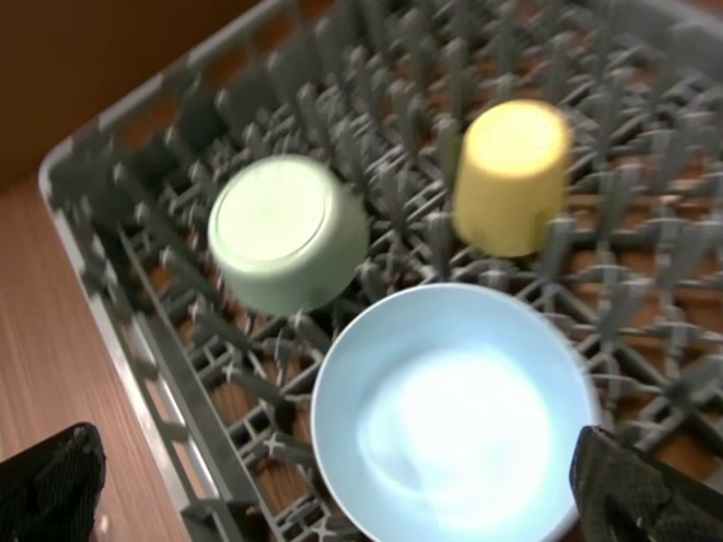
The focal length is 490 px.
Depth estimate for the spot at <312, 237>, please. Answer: Its depth is about 0.314 metres.
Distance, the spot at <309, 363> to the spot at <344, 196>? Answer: Around 0.133 metres.
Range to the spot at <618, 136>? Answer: Close to 0.389 metres.
